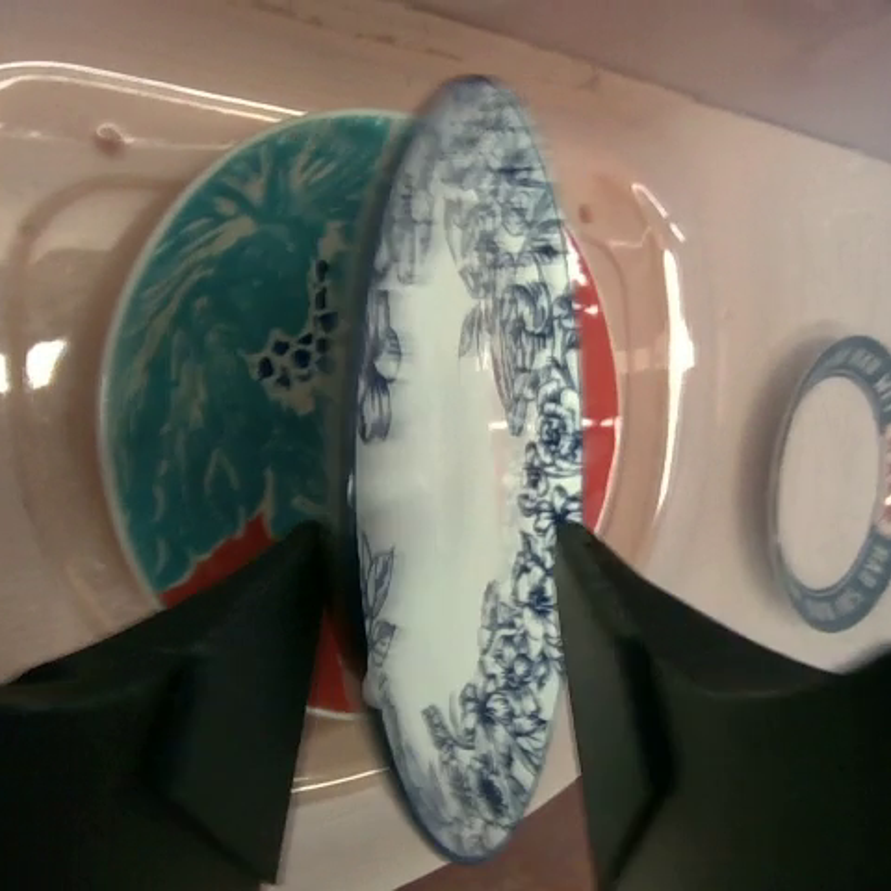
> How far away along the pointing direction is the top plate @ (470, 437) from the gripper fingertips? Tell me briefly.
Around 2.1 centimeters to go.
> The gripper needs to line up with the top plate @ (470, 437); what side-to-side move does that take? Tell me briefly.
0.6 centimeters right, approximately.
